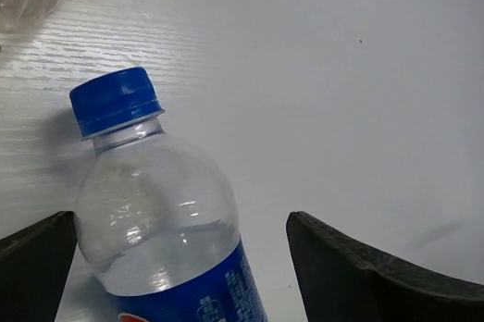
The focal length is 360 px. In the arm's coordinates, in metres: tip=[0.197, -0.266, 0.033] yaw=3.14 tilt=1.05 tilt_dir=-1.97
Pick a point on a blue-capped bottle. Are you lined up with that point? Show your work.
Blue-capped bottle: pixel (156, 215)
Going straight down, the gripper lands at: (178, 218)
Error right in the picture ~ -0.019 m
Error up in the picture ~ 0.003 m
Picture right, in the arm's axes = (cos(yaw), sin(yaw)) = (cos(3.14), sin(3.14)) = (-1.000, 0.002)
Picture up, in the arm's axes = (-sin(yaw), cos(yaw)) = (-0.002, -1.000)
Move = error right * picture right + error up * picture up = -0.019 * (-1.000, 0.002) + 0.003 * (-0.002, -1.000) = (0.019, -0.003) m
New position = tip + move = (0.197, -0.266) + (0.019, -0.003) = (0.216, -0.269) m
Length of the move = sqrt(0.019**2 + (-0.003)**2) = 0.019 m
Lined up (within 0.02 m)? 0.019 < 0.02, so yes
